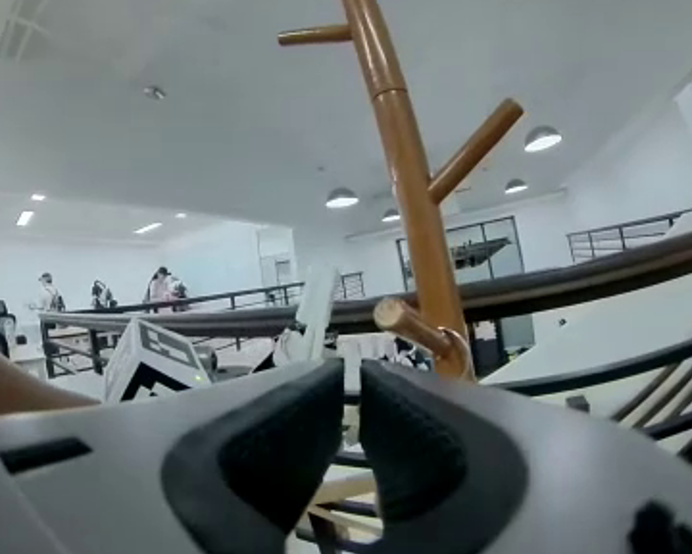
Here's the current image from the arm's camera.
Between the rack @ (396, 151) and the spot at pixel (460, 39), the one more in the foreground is the rack @ (396, 151).
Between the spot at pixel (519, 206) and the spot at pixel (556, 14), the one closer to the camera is the spot at pixel (556, 14).
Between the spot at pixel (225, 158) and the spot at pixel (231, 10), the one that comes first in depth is the spot at pixel (231, 10).
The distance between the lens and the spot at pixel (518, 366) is 1.9 m.
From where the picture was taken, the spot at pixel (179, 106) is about 3.0 m away.
